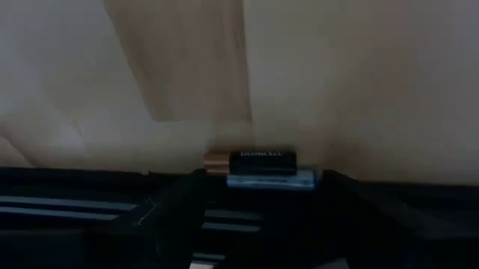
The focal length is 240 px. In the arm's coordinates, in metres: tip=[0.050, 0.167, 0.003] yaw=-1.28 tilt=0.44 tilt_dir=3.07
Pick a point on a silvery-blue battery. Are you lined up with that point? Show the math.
Silvery-blue battery: at (301, 182)
Where the gripper would land: (265, 177)
Error right in the picture: about 0.016 m
Error up in the picture: about -0.001 m
Picture right, in the arm's axes = (cos(yaw), sin(yaw)) = (cos(-1.28), sin(-1.28)) = (0.287, -0.958)
Picture up, in the arm's axes = (-sin(yaw), cos(yaw)) = (0.958, 0.287)
Move = error right * picture right + error up * picture up = 0.016 * (0.287, -0.958) + (-0.001) * (0.958, 0.287) = (0.004, -0.016) m
Target = tip + move = (0.050, 0.167) + (0.004, -0.016) = (0.054, 0.151) m
Distance to move = sqrt(0.004^2 + (-0.016)^2) = 0.016 m
Lined up (within 0.02 m)? 0.016 < 0.02, so yes
